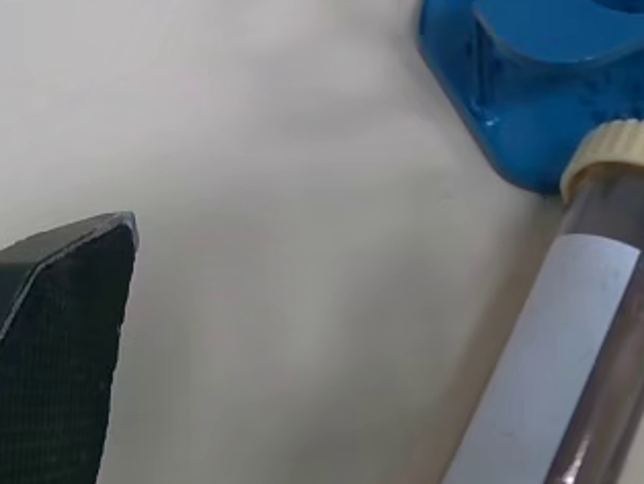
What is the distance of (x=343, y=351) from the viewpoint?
0.176 m

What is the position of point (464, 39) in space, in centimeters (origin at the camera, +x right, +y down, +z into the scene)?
(3.6, -5.2, 20.3)

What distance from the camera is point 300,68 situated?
0.730 feet

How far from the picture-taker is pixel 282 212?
198 millimetres

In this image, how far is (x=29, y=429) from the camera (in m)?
0.072

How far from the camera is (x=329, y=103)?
21.4cm

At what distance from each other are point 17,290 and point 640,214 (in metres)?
0.116

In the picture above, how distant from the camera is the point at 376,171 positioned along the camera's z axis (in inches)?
7.89

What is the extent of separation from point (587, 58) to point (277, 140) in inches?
3.35

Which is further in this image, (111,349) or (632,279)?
(632,279)

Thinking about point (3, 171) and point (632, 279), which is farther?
point (3, 171)

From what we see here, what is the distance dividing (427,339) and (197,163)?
7.7 cm

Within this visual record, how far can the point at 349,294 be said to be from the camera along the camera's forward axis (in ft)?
0.601

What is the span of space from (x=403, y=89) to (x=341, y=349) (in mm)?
75

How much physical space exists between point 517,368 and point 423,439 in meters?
0.030

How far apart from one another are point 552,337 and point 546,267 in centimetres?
1.7

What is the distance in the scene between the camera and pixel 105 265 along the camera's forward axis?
0.092 m

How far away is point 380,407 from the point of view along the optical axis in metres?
0.168

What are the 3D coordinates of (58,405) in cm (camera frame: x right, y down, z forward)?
(-2.5, 1.5, 7.8)

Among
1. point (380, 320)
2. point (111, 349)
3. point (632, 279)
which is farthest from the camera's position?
point (380, 320)

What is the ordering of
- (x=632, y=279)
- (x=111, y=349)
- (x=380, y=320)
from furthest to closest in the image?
(x=380, y=320) → (x=632, y=279) → (x=111, y=349)

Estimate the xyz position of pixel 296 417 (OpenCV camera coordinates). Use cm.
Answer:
(-0.5, 3.6, 17.0)

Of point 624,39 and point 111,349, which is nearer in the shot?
point 111,349
